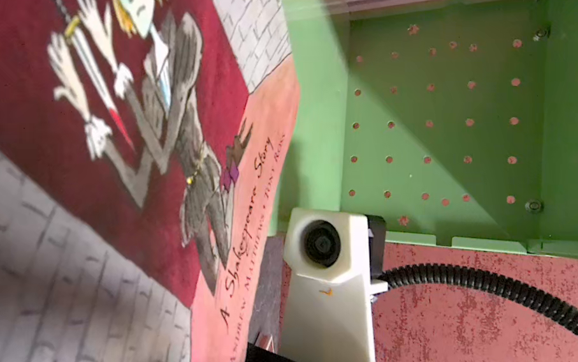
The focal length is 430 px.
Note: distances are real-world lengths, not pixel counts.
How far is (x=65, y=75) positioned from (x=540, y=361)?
2.615 ft

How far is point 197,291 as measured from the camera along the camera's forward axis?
0.139 metres

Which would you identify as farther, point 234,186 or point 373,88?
point 373,88

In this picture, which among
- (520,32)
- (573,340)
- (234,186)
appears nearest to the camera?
(234,186)

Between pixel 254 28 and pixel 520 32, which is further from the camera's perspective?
pixel 520 32

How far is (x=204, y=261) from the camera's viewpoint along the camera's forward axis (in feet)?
0.468

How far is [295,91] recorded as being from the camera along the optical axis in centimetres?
21.9

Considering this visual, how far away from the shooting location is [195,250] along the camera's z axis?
0.137 metres

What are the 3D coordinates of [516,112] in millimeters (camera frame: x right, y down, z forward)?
(173, -51, 410)

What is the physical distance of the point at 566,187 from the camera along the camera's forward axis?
0.369 m

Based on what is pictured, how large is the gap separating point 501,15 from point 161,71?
381 millimetres

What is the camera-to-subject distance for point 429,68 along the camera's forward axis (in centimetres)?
42.7

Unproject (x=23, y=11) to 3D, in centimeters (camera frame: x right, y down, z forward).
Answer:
(-4.3, -2.6, 6.3)

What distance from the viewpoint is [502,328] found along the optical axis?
0.735m

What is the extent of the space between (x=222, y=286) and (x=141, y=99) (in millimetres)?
78

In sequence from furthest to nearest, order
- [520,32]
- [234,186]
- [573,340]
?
[573,340], [520,32], [234,186]

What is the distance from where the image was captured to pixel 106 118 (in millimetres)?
88

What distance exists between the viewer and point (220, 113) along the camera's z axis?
14.3 cm

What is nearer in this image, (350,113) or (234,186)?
(234,186)

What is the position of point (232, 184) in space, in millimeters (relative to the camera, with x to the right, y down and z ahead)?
(-22, 1, 157)

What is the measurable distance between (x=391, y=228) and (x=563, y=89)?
0.501ft

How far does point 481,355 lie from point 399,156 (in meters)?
0.448

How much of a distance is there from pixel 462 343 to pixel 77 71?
0.771 metres
